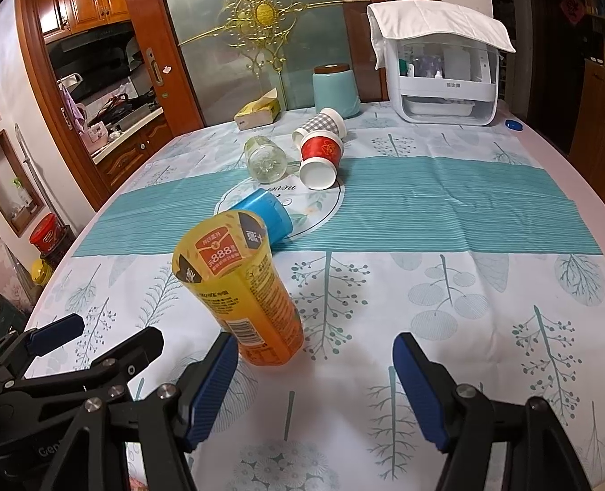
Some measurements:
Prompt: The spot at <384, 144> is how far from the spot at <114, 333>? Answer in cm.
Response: around 53.8 cm

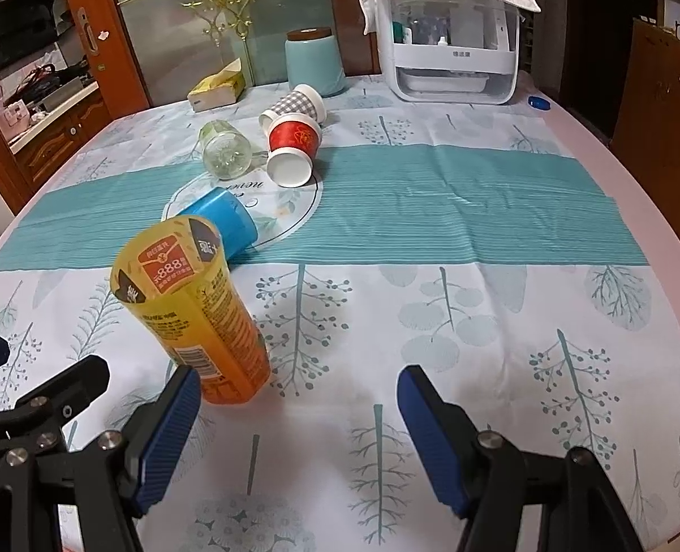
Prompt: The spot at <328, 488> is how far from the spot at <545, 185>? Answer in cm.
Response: around 41.5 cm

